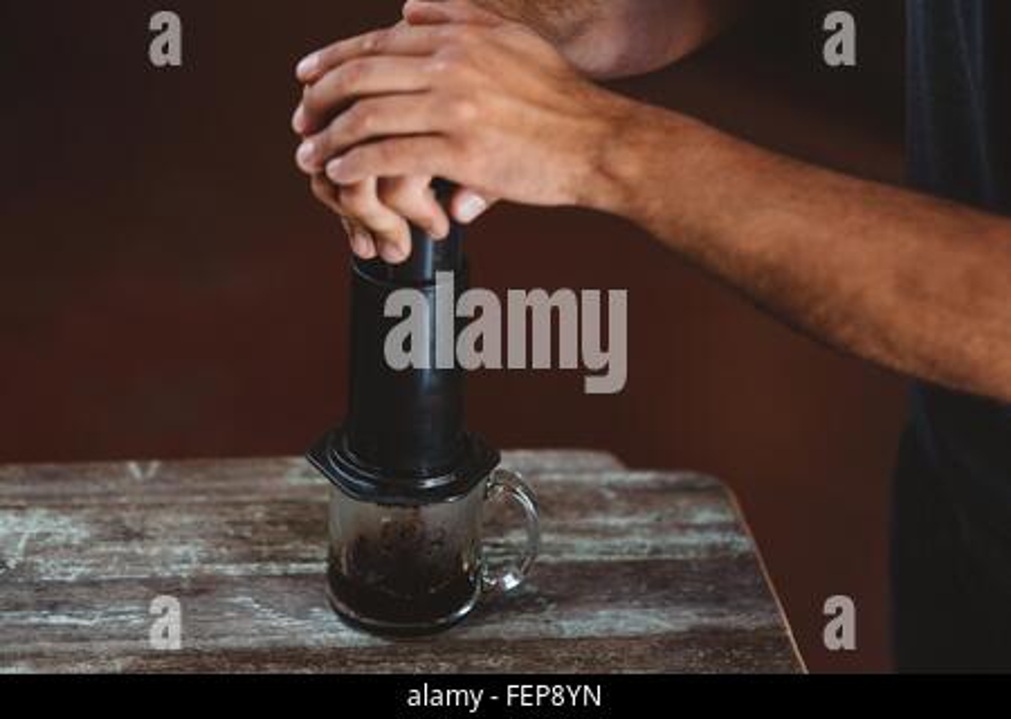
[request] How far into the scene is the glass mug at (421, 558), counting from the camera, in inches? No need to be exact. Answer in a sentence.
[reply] In camera coordinates, the glass mug at (421, 558) has a depth of 52 inches.
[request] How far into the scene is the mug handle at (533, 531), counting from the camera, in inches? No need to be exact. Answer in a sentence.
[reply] In camera coordinates, the mug handle at (533, 531) has a depth of 53 inches.
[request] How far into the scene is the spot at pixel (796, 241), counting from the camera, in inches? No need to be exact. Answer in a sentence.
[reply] In camera coordinates, the spot at pixel (796, 241) has a depth of 49 inches.
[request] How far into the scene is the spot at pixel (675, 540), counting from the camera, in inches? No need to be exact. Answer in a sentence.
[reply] In camera coordinates, the spot at pixel (675, 540) has a depth of 56 inches.
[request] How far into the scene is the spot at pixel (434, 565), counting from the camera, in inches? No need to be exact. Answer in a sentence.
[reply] In camera coordinates, the spot at pixel (434, 565) has a depth of 52 inches.
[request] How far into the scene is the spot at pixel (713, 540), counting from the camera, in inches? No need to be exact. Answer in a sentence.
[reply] In camera coordinates, the spot at pixel (713, 540) has a depth of 56 inches.
